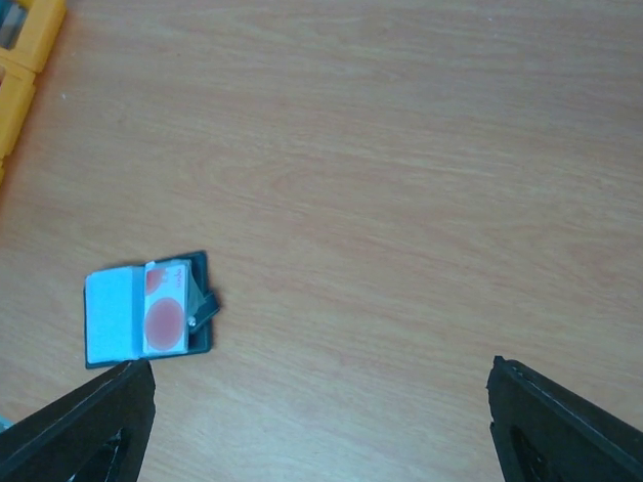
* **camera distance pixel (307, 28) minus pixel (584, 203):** 0.103m
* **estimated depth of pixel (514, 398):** 0.082m
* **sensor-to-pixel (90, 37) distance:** 0.528m
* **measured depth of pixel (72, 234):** 0.478m
